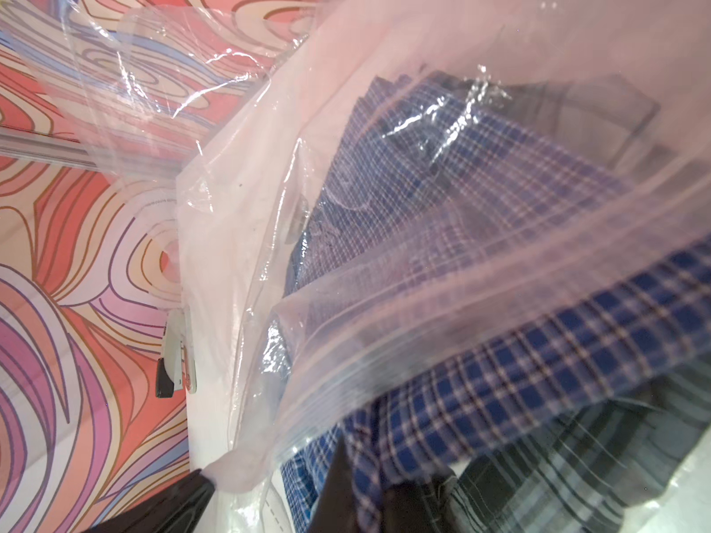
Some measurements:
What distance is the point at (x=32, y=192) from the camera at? approx. 21.1 in
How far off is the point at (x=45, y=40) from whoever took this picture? approx. 14.0 in
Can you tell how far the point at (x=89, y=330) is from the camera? approx. 22.5 in
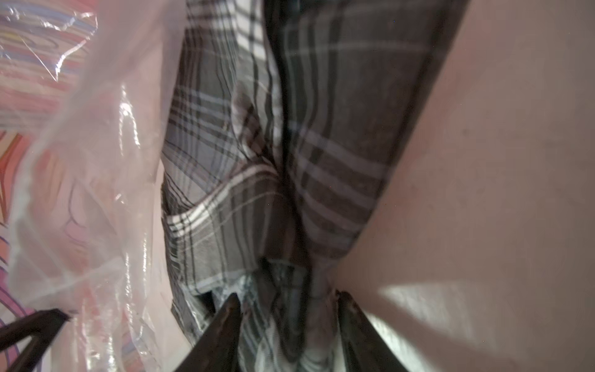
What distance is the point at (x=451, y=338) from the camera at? approx. 3.0 in
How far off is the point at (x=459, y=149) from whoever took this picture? approx. 2.6 in
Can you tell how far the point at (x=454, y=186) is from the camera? approx. 2.8 in
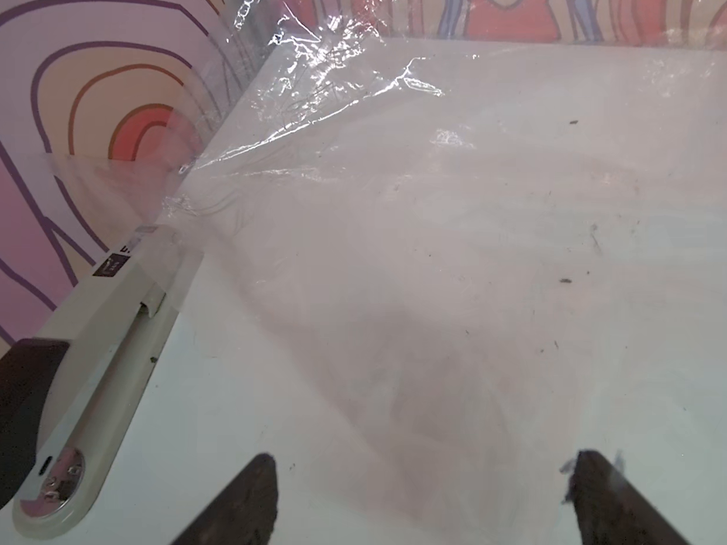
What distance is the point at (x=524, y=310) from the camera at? approx. 8.3 in
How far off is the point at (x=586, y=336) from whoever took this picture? approx. 7.7 in
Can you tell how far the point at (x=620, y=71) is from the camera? approx. 11.7 in
